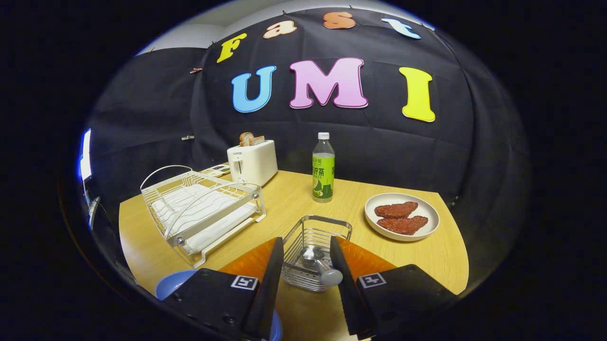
Need the closer of the point at (214, 147) and the white toaster seen at (252, 162) to the camera. Answer: white toaster seen at (252, 162)
Would you say the green-labelled bottle seen at (323, 168) sits under 20 cm away from the camera? Write 1 for yes and 0 for no. Answer: 0
What depth does the camera see the point at (425, 110) at in cm? A rough figure will do. Answer: 45
How far does the white dish rack seen at (201, 206) lie from the point of view of this shot in cm? A rough figure will do. Answer: 38
How far is the wooden table seen at (294, 199) from where the picture was taken in cm? A rough figure will do. Answer: 46
Find the depth of the point at (233, 266). [cm] A rough figure will do. Answer: 8
What distance separates the white dish rack seen at (201, 206) from the green-labelled bottle seen at (323, 168) in cm? A rough figure will do. Answer: 38
quick q: the point at (224, 204) under 20 cm from the cam? Write 1 for yes and 0 for no. Answer: 0
